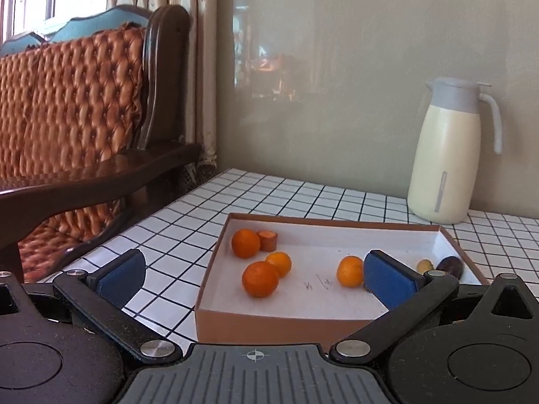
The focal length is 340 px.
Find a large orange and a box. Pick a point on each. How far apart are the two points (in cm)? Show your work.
Large orange: at (259, 279), depth: about 36.6 cm
Box: at (309, 308), depth: about 36.2 cm
Offset in the image plane: about 6.7 cm
Depth offset = 36.6 - 36.2 = 0.4 cm
Distance = sqrt(offset in the image plane^2 + depth offset^2) = sqrt(6.7^2 + 0.4^2) = 6.7 cm
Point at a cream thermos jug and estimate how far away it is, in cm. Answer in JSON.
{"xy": [445, 169], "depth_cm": 54.3}
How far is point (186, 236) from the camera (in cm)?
51.0
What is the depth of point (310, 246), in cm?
48.8
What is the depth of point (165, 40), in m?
0.70
